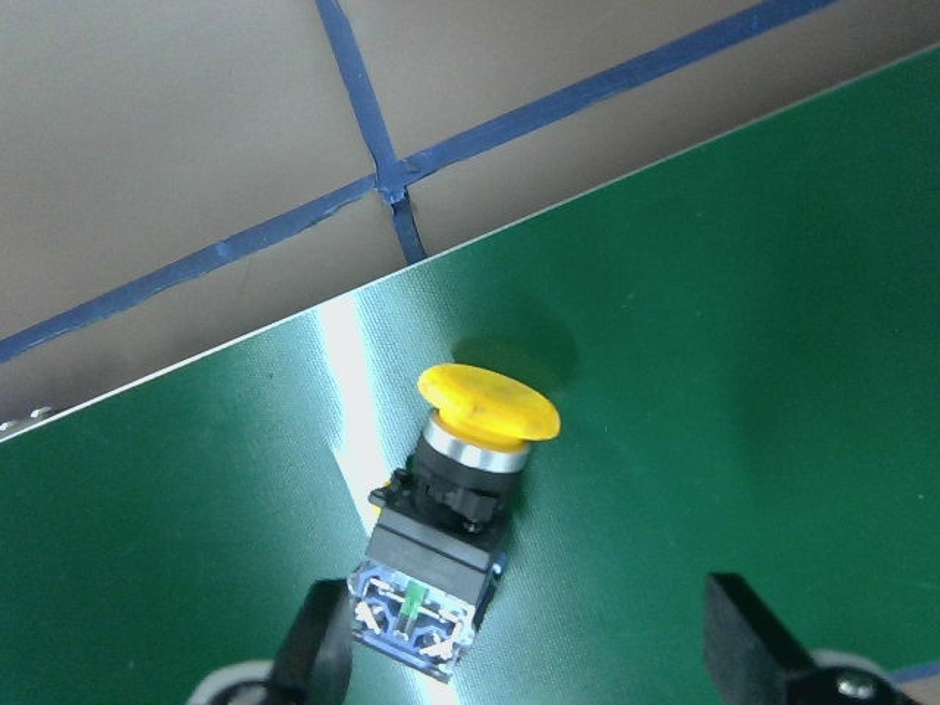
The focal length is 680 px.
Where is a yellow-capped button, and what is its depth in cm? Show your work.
Pixel: (485, 407)
Edge pixels: (418, 386), (558, 433)
Size in pixels = sqrt((558 - 418)^2 + (433 - 386)^2) = 148 px
True size: about 4.2 cm
Distance from the camera = focal length * true size / size in pixels = 680 * 4.2 / 148 = 19.3 cm
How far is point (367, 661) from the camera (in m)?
0.209
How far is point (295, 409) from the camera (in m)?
0.208
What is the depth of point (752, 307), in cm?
18.1
